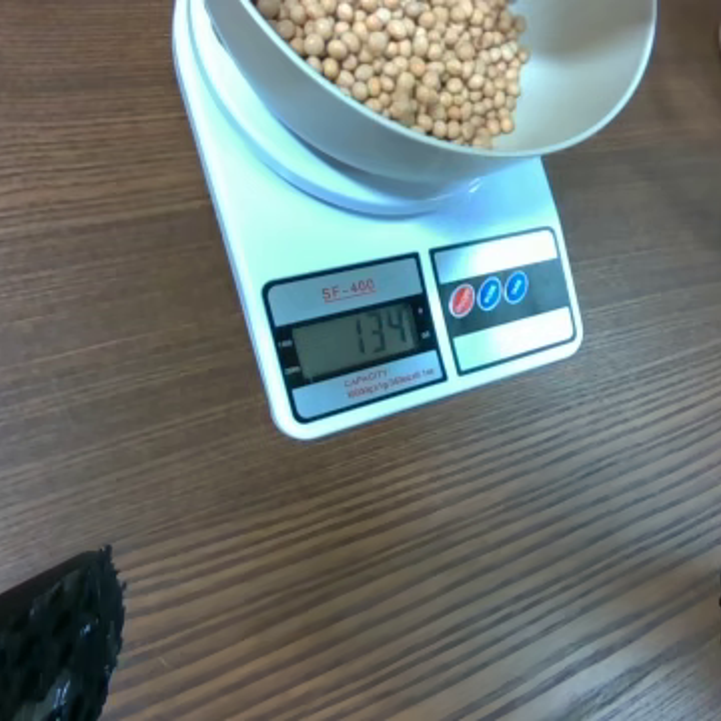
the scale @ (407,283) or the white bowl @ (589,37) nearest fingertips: The scale
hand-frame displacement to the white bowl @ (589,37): Right 61 mm; up 75 mm; forward 220 mm
